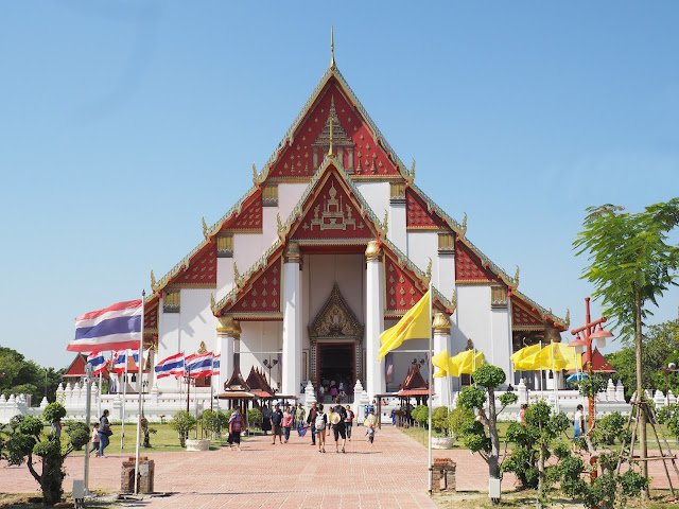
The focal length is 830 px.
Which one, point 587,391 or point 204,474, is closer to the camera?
point 587,391

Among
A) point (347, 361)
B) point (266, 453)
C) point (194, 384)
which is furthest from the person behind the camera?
point (347, 361)

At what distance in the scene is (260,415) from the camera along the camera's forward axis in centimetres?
2905

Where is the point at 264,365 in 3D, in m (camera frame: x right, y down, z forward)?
(-3.28, 4.86, 36.56)

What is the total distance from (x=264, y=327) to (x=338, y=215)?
6185 mm

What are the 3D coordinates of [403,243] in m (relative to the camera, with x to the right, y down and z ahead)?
(2.86, -0.50, 37.16)

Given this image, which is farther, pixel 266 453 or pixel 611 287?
pixel 266 453

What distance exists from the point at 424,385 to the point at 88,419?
18.7 m

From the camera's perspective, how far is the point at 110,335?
14266 mm

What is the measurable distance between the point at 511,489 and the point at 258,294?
22.2 m

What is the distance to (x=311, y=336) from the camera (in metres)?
36.9

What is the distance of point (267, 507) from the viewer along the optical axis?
39.6ft

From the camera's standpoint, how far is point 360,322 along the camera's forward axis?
3719cm

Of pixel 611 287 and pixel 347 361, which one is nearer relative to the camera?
pixel 611 287

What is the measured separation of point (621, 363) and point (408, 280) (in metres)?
34.2

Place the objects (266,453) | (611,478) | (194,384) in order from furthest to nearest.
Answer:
(194,384)
(266,453)
(611,478)

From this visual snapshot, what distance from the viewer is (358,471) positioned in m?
16.6

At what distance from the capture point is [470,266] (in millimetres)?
36906

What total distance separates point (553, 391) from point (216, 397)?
13.5m

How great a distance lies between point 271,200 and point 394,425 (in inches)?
478

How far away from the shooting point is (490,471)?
12.4m

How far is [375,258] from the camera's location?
113 feet

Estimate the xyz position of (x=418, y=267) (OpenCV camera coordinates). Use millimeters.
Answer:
(3409, 572, 35969)
